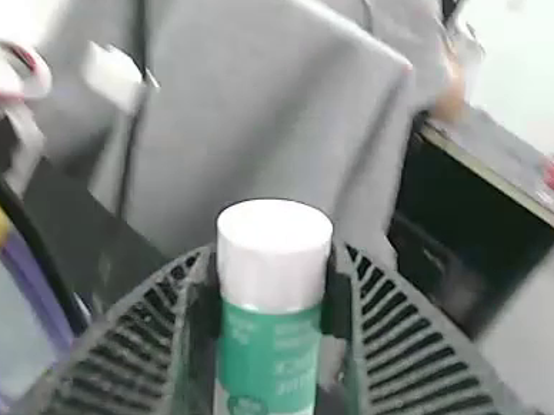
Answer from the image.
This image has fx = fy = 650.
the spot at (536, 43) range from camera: 84.6 in.
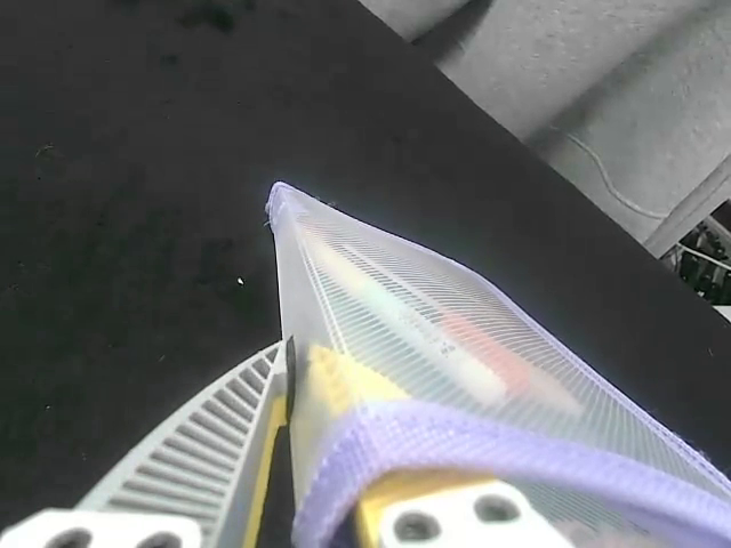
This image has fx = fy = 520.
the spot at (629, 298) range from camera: 14.9 in.
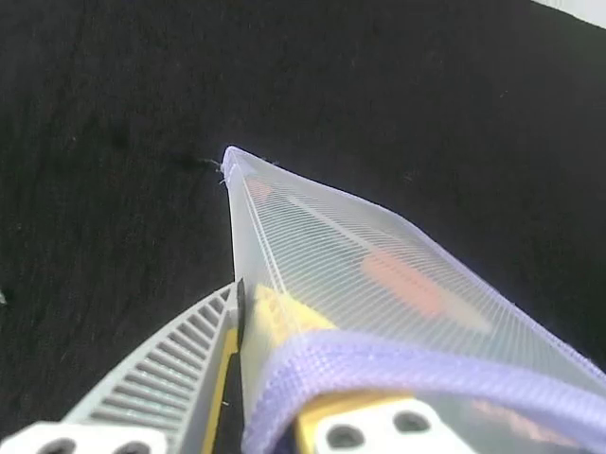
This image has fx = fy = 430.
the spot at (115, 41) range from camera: 11.0 in.
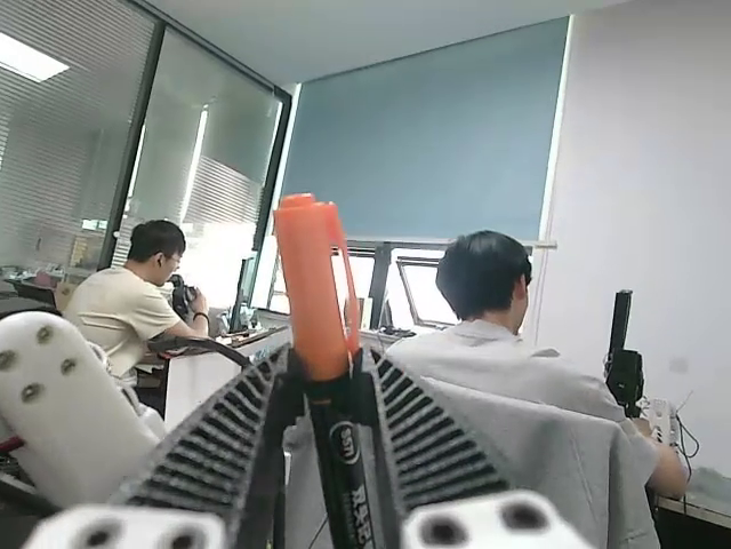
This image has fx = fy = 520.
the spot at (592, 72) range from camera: 99.3 in.
